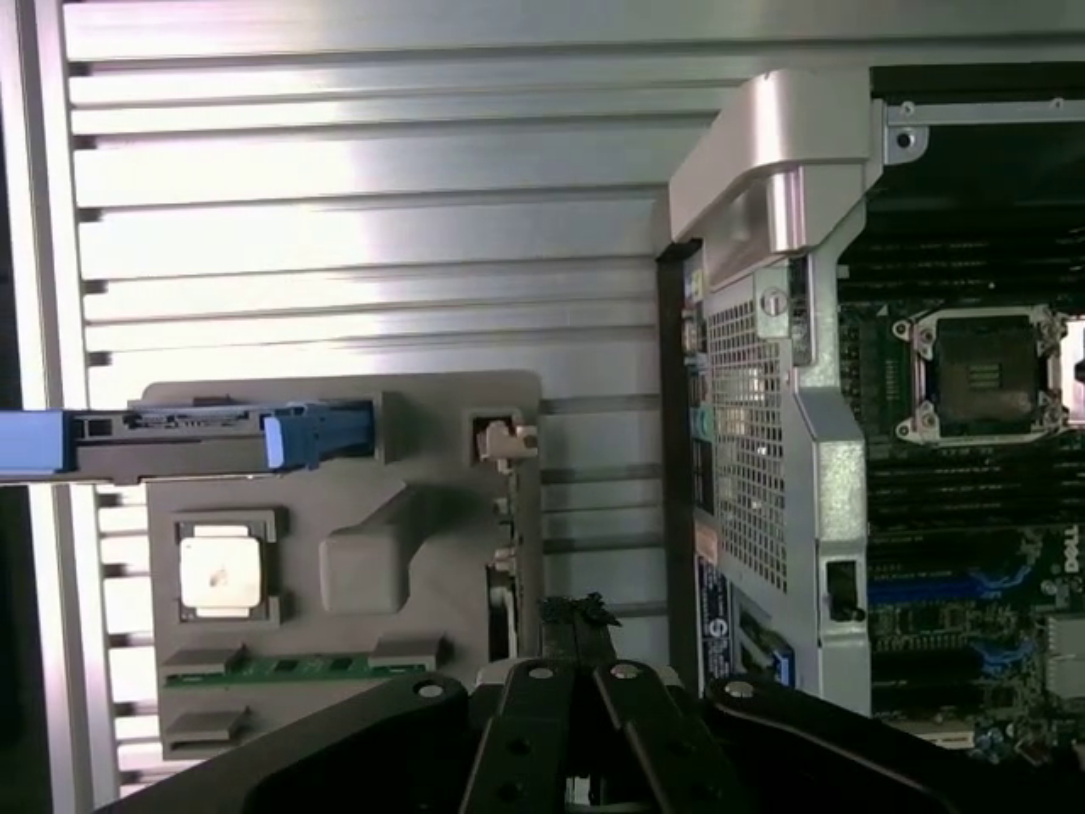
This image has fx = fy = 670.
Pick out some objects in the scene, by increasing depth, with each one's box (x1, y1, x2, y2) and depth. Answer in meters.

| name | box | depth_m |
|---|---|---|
| green RAM module | [166, 655, 426, 689] | 0.356 |
| green computer motherboard | [839, 212, 1085, 763] | 0.363 |

